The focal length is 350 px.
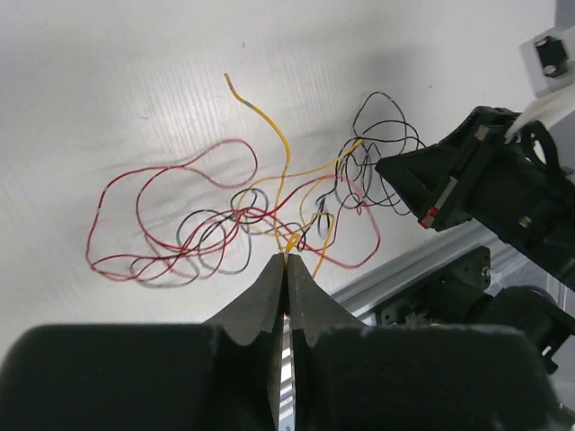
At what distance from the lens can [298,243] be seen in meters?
0.355

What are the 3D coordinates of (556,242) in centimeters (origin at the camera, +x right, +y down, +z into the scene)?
(17.9, 1.3, 22.5)

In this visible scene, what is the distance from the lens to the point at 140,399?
0.094 feet

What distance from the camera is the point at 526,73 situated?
40.6 centimetres

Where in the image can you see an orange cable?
(287, 149)

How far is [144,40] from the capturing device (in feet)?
0.837

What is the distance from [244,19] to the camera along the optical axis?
27.8cm

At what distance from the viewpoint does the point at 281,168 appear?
0.322 meters

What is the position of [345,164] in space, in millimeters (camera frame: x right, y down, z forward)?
(62, -58, 347)

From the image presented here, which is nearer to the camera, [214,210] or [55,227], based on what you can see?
[55,227]

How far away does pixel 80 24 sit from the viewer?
23.8cm

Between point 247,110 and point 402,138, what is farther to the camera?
point 402,138

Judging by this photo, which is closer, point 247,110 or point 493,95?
point 247,110

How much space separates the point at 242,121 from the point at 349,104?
10.4 centimetres

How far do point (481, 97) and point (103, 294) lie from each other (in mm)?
430

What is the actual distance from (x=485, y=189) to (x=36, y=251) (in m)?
0.336

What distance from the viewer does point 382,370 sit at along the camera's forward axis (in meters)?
0.030

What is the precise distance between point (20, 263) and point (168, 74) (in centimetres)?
17.8
